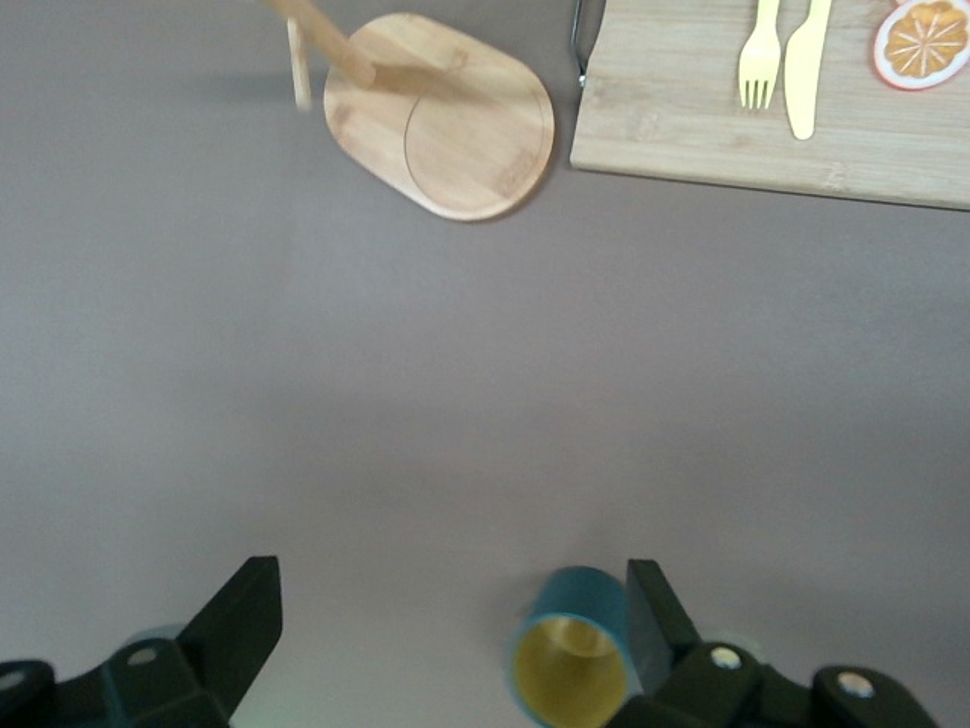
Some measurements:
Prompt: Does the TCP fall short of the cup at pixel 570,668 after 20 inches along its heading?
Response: no

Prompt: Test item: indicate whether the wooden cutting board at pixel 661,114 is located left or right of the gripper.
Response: right

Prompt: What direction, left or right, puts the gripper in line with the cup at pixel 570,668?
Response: right

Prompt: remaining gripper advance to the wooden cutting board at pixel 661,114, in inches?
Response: 11.4 inches

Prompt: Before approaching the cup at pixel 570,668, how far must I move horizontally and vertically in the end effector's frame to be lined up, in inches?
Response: 2.8 inches to the right, then 7.5 inches down

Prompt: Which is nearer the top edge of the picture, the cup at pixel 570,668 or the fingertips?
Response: the fingertips

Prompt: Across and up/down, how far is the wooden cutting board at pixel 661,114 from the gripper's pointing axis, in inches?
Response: 5.4 inches to the right, then 8.9 inches up

